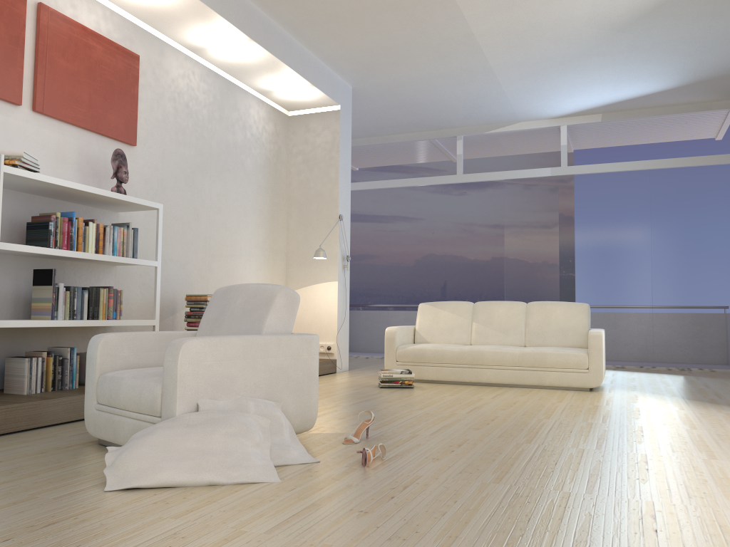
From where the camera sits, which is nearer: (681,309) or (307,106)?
(307,106)

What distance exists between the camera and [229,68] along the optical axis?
658 cm

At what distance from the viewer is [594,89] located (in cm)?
802

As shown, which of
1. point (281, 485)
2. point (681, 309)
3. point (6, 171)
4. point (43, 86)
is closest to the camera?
point (281, 485)

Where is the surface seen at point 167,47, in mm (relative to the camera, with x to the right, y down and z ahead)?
(-1824, -2095, 5851)

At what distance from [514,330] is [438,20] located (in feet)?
10.7

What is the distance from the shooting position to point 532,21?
619cm

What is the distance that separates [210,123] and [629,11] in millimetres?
4209

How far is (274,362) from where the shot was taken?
3.17 metres

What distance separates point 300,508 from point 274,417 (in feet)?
2.80

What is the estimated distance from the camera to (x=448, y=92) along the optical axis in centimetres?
818

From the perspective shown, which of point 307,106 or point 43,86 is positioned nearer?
point 43,86

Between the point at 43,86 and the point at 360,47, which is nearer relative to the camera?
the point at 43,86

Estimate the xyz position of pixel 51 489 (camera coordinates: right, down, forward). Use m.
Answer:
(-1.20, 0.83, 2.43)

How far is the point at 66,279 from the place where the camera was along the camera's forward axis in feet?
15.6

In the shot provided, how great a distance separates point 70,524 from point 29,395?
2.21 metres

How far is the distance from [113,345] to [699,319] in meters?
7.64

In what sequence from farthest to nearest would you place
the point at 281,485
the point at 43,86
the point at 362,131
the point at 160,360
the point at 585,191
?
the point at 362,131
the point at 585,191
the point at 43,86
the point at 160,360
the point at 281,485

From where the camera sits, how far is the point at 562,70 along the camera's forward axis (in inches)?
292

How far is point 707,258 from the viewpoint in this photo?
8.38 meters

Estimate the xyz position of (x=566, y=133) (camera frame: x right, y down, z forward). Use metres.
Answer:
(2.91, -2.03, 9.15)

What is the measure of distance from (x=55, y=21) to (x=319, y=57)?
3.09 m

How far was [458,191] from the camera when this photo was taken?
15186 millimetres
